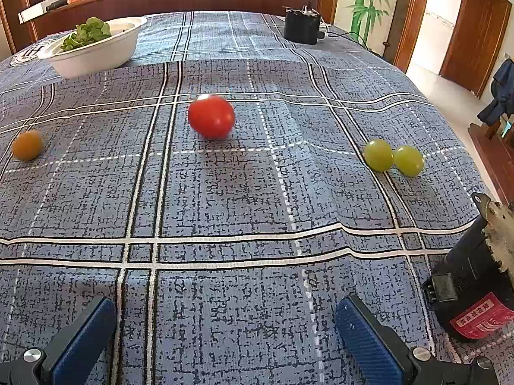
the red tomato at column 212, row 116 - width: 3 cm
measured distance the red tomato at column 212, row 116 to the blue plaid tablecloth at column 218, row 205: 6 cm
